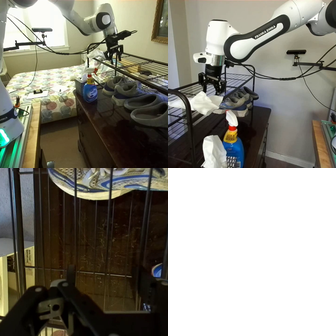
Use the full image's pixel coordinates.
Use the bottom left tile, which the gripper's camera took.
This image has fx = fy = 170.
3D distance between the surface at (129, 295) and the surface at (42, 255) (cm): 27.3
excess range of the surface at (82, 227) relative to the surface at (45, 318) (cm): 35.0
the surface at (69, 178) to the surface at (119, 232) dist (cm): 23.3
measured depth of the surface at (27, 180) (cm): 114.1
